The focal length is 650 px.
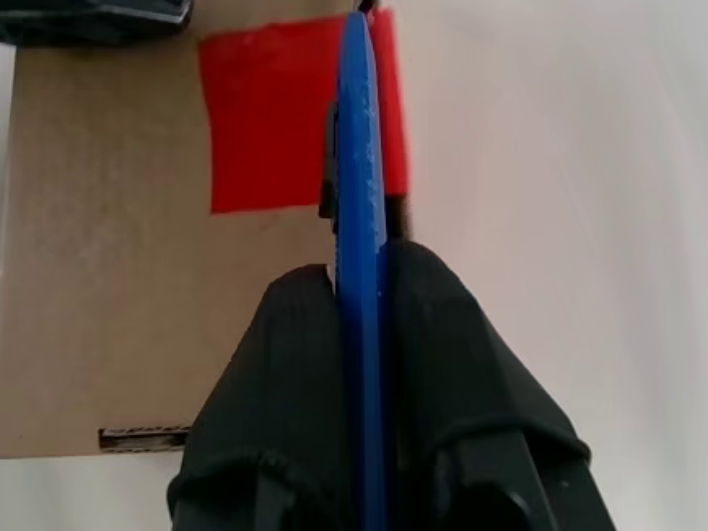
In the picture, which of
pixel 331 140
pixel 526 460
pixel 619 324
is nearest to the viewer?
pixel 526 460

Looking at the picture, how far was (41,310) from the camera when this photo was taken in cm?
12.5

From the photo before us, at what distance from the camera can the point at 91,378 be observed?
12.1 cm

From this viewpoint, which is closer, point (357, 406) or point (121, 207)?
point (357, 406)

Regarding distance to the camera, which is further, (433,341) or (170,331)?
(170,331)

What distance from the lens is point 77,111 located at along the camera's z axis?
0.439ft

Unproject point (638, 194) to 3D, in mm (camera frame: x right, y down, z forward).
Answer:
(79, -20, 182)

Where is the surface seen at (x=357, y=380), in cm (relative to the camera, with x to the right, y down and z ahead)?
(0.0, 1.2, 6.9)

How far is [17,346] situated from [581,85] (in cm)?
16.3

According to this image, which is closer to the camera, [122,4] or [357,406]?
[357,406]

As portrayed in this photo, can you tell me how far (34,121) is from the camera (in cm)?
13.5

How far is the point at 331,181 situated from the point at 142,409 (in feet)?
0.193

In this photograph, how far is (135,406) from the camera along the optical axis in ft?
0.391

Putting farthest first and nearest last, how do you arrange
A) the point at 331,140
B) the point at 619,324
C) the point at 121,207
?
1. the point at 619,324
2. the point at 121,207
3. the point at 331,140

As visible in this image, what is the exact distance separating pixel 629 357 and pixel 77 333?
0.138 meters

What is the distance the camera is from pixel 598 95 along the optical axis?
7.42 inches

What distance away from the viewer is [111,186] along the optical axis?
130 millimetres

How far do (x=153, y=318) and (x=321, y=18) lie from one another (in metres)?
0.069

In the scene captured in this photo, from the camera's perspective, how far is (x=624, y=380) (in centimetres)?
17.6

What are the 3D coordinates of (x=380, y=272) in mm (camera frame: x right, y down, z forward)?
(3, 1, 78)

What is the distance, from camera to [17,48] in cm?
13.9

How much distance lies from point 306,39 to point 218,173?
0.033 m

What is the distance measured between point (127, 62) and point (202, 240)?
4.4 centimetres
